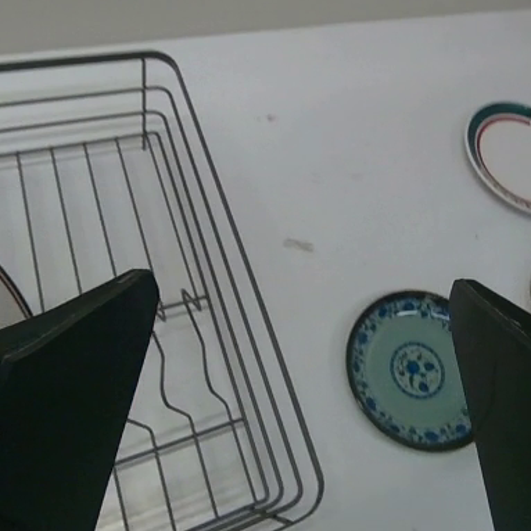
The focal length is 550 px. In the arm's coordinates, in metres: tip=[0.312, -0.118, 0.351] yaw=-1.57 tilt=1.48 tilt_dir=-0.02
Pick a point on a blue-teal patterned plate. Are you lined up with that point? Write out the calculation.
Blue-teal patterned plate: pixel (402, 373)
Going straight down, the gripper lands at: (214, 481)
Offset right in the image ≈ 0.159 m
Offset up in the image ≈ 0.097 m
Image right, in the arm's axes = (cos(yaw), sin(yaw)) = (cos(-1.57), sin(-1.57)) = (0.001, -1.000)
Image up, in the arm's axes = (-sin(yaw), cos(yaw)) = (1.000, 0.001)
Move = offset right × image right + offset up × image up = 0.159 × (0.001, -1.000) + 0.097 × (1.000, 0.001) = (0.097, -0.159) m
Goal = tip + move = (0.312, -0.118) + (0.097, -0.159) = (0.409, -0.277) m
Distance to move = √(0.097² + (-0.159)²) = 0.186 m
Lined up (within 0.02 m)? 0.186 ≥ 0.02, so no
